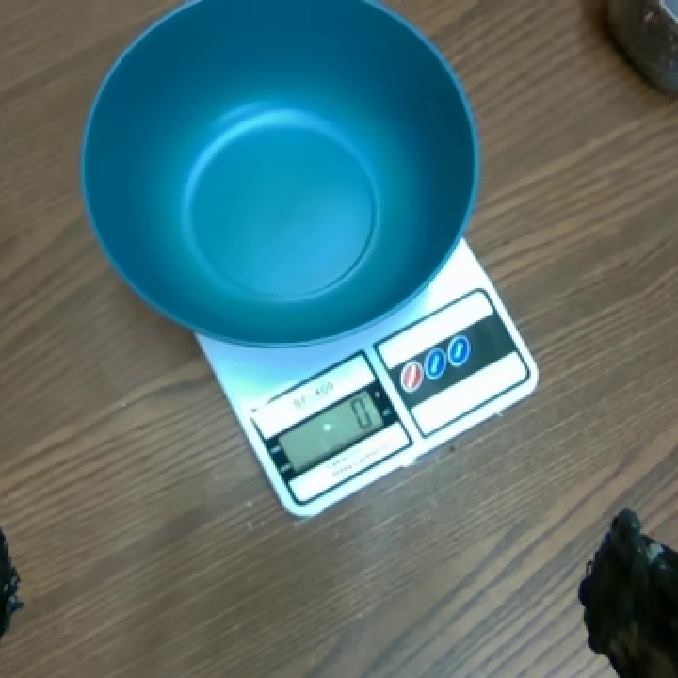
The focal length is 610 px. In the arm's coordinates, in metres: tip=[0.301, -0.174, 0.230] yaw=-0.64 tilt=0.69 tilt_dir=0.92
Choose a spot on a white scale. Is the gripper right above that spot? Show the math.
White scale: pixel (349, 403)
Where the gripper would land: (305, 510)
Error right in the image ≈ 0.022 m
Error up in the image ≈ 0.054 m
Image right, in the arm's axes = (cos(yaw), sin(yaw)) = (cos(-0.64), sin(-0.64)) = (0.802, -0.597)
Image up, in the arm's axes = (-sin(yaw), cos(yaw)) = (0.597, 0.802)
Move = error right × image right + error up × image up = 0.022 × (0.802, -0.597) + 0.054 × (0.597, 0.802) = (0.050, 0.030) m
New position = tip + move = (0.301, -0.174) + (0.050, 0.030) = (0.351, -0.144) m
Length of the move = √(0.050² + 0.030²) = 0.058 m
Lined up (within 0.02 m)? 0.058 ≥ 0.02, so no
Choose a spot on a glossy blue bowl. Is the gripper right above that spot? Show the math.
Glossy blue bowl: pixel (281, 161)
Where the gripper would land: (305, 510)
Error right in the image ≈ -0.014 m
Error up in the image ≈ 0.181 m
Image right, in the arm's axes = (cos(yaw), sin(yaw)) = (cos(-0.64), sin(-0.64)) = (0.802, -0.597)
Image up, in the arm's axes = (-sin(yaw), cos(yaw)) = (0.597, 0.802)
Move = error right × image right + error up × image up = -0.014 × (0.802, -0.597) + 0.181 × (0.597, 0.802) = (0.097, 0.154) m
New position = tip + move = (0.301, -0.174) + (0.097, 0.154) = (0.398, -0.020) m
Length of the move = √(0.097² + 0.154²) = 0.182 m
Lined up (within 0.02 m)? 0.182 ≥ 0.02, so no
